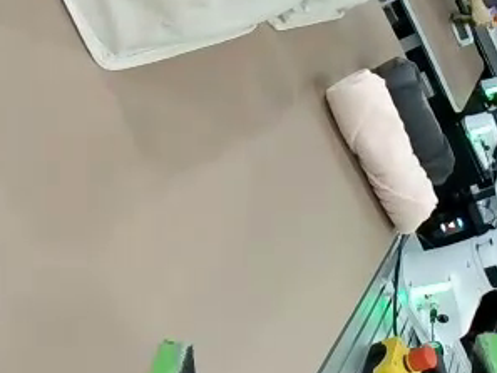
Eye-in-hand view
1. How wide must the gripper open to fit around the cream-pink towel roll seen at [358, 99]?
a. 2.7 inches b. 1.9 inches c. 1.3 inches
a. 2.7 inches
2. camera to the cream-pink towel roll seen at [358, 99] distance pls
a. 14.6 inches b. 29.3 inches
b. 29.3 inches
